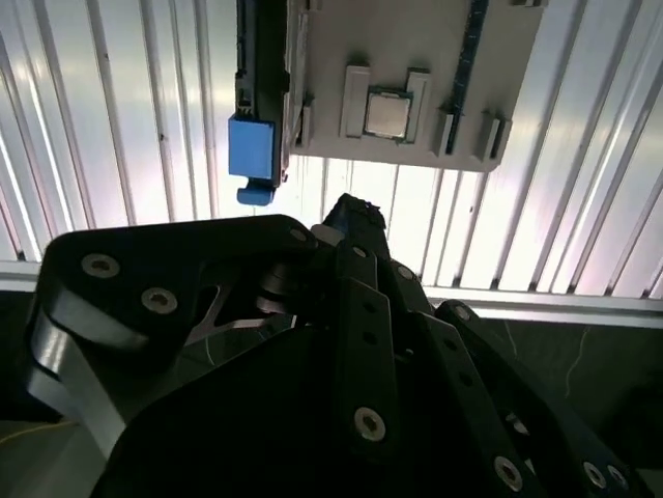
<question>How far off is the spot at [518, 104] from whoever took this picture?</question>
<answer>~13.1 in</answer>
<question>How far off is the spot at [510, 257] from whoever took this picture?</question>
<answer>~15.8 in</answer>
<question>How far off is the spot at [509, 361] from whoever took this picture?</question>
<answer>~4.1 in</answer>
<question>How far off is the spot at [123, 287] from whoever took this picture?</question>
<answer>~2.8 in</answer>
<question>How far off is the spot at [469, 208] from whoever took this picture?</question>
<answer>~14.9 in</answer>
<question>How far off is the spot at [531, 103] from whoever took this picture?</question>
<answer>~13.1 in</answer>
